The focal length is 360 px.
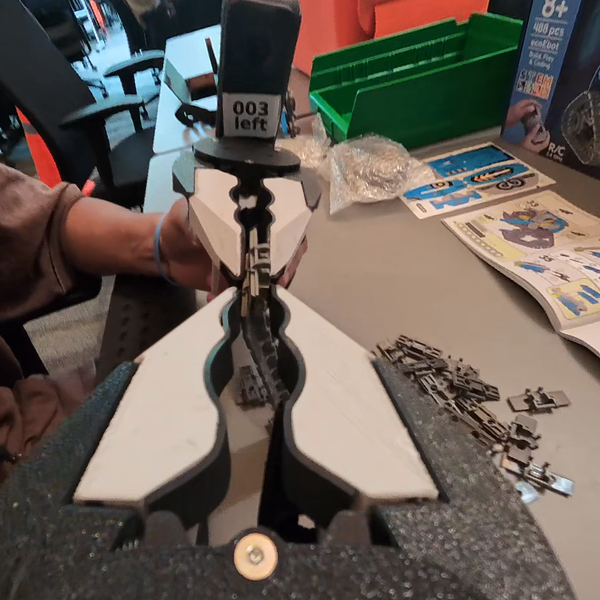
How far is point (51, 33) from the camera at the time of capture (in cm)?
330.1

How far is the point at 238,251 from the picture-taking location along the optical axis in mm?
155

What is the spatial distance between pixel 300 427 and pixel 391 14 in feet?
2.538

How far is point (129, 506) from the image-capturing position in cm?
5.7

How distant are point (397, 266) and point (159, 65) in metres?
1.391

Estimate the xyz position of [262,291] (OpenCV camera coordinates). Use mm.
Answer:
(-15, -3, 137)

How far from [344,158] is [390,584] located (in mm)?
510

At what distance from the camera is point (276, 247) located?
0.164 metres

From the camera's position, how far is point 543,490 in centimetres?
24.1

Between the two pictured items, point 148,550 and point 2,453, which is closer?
point 148,550

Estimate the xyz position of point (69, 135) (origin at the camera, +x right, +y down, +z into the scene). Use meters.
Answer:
(-0.722, -0.506, 1.081)

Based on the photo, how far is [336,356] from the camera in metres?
0.097

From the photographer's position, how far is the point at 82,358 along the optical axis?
1.240m

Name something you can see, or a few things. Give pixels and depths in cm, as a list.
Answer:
- green bin [416,83]: 51.5 cm

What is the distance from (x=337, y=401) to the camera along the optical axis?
0.083 metres

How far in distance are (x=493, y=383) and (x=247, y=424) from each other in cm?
19.8
